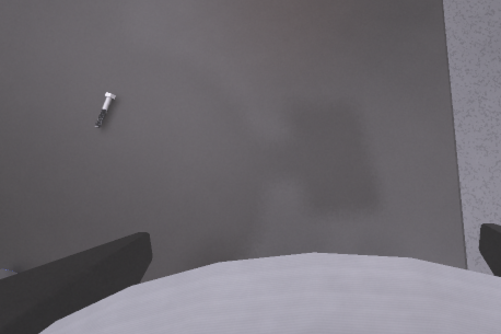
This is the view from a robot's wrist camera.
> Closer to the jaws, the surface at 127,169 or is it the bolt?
The surface at 127,169
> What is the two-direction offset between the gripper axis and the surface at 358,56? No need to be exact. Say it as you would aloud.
Three centimetres right, five centimetres up
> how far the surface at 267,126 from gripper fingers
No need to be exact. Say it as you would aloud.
Nine centimetres
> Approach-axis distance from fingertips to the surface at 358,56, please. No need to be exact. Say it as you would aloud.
Eleven centimetres
